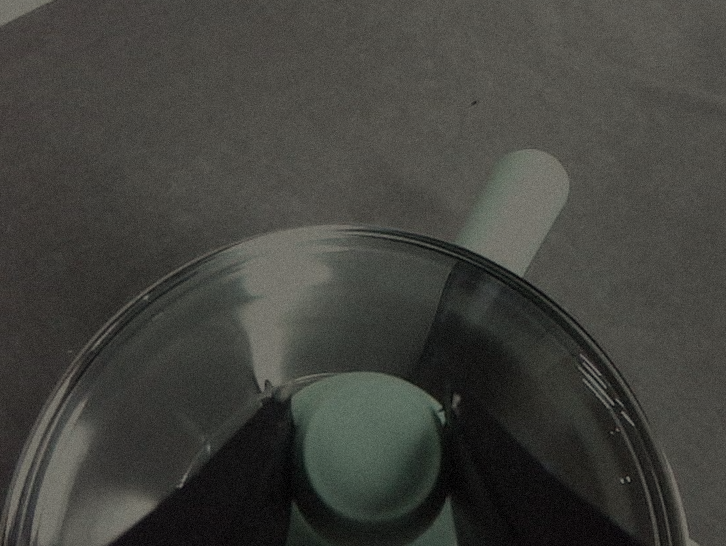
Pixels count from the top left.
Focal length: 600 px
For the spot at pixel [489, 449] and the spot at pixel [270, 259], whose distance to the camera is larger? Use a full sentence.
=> Checking the spot at pixel [489, 449] against the spot at pixel [270, 259], the farther from the camera turns out to be the spot at pixel [270, 259].
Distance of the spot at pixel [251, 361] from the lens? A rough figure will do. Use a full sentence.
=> The z-distance from the camera to the spot at pixel [251, 361] is 17cm.
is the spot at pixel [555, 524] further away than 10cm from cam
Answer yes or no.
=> No.
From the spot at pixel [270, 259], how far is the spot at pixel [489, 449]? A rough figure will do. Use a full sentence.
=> The distance of the spot at pixel [270, 259] from the spot at pixel [489, 449] is about 10cm.
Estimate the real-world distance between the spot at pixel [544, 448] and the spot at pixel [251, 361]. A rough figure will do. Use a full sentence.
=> The vector from the spot at pixel [544, 448] to the spot at pixel [251, 361] has a length of 9cm.
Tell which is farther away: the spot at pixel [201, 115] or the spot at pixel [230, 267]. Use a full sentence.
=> Depth comparison of the spot at pixel [201, 115] and the spot at pixel [230, 267]: the farther is the spot at pixel [201, 115].
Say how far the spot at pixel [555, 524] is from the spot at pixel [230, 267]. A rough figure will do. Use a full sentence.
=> In the real scene, the spot at pixel [555, 524] and the spot at pixel [230, 267] are separated by 12cm, point to point.
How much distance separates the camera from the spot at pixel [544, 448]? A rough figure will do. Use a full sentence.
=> The z-distance from the camera to the spot at pixel [544, 448] is 17cm.
